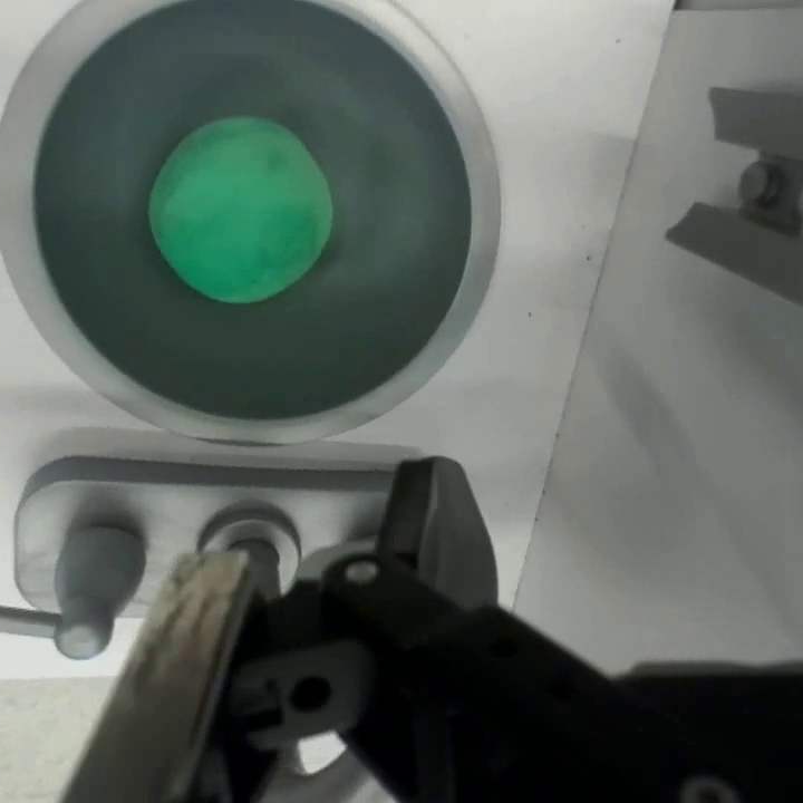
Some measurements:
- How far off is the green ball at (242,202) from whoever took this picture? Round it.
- Maybe 28 centimeters.
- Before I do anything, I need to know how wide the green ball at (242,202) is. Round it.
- It's about 6 centimeters across.
